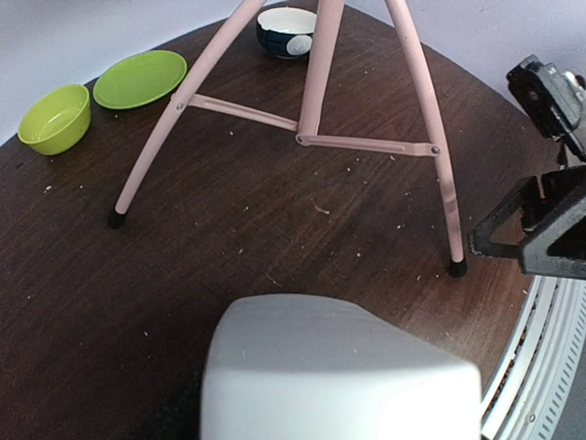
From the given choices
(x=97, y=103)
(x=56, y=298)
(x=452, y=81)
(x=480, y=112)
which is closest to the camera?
(x=56, y=298)

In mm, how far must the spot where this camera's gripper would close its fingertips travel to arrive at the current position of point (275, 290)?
191

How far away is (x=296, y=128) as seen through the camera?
0.315m

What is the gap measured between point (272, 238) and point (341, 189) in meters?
0.100

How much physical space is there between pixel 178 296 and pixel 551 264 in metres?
0.285

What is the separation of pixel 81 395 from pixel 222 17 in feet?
2.272

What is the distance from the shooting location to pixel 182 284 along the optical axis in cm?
27.2

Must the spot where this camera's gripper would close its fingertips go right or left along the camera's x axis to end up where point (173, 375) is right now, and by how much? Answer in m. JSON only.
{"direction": "left", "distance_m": 0.112}

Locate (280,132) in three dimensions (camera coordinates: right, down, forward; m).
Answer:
(-0.026, -0.122, 0.375)

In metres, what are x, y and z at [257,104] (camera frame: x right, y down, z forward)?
(-0.059, -0.172, 0.397)

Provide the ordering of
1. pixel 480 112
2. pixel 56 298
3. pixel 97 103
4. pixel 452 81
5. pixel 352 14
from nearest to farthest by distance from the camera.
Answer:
pixel 56 298 < pixel 97 103 < pixel 480 112 < pixel 452 81 < pixel 352 14

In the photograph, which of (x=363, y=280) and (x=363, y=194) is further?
(x=363, y=194)

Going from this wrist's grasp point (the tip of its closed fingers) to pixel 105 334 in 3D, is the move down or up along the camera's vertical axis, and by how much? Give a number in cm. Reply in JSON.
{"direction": "down", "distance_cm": 4.5}

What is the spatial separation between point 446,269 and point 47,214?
469 mm

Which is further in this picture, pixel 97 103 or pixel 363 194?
pixel 97 103

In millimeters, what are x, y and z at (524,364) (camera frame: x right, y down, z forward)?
(255, 154, 266)

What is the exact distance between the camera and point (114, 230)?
287 mm

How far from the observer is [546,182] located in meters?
0.190

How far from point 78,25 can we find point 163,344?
498mm

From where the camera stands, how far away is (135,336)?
0.242 meters

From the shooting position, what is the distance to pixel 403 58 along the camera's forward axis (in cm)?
51.7

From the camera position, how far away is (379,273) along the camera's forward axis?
0.301 metres

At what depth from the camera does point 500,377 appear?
0.258 m

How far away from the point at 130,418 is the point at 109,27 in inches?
22.24

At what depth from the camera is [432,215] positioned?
13.55 inches

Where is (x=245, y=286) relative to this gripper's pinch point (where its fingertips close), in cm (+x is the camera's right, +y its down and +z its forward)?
(-5.2, 0.0, 18.6)
